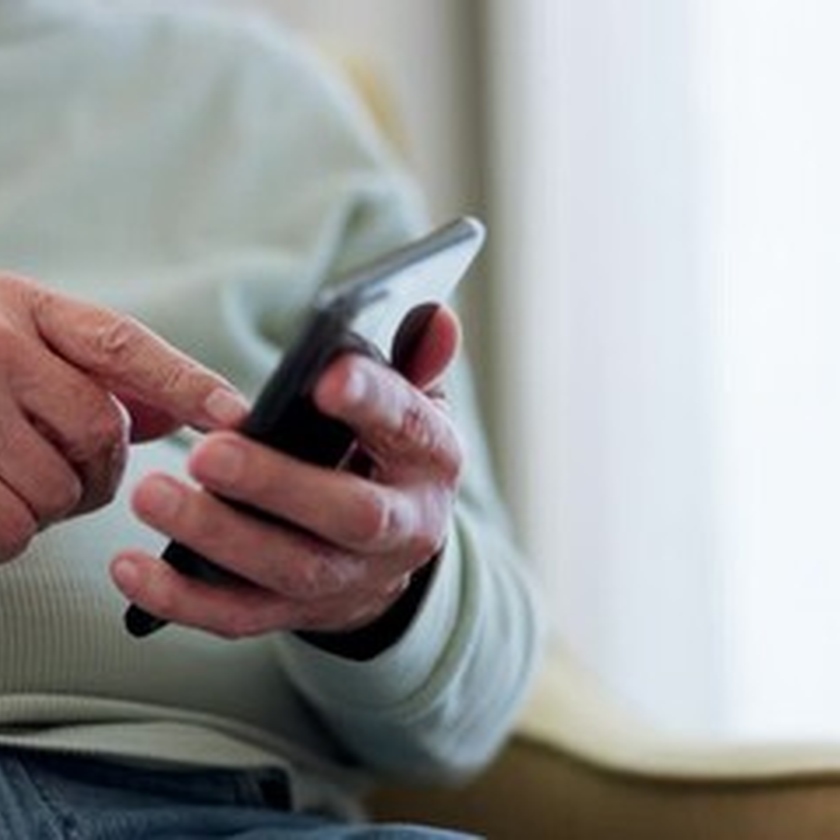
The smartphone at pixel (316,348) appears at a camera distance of 97.8 centimeters.
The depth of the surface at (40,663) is 116.3 centimeters.
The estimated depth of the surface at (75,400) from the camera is 104.7 centimeters.
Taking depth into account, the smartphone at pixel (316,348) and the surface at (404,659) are 22.9 centimeters apart.
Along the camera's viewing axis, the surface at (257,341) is 131.0 centimeters out.
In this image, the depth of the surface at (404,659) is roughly 118.0 centimeters.
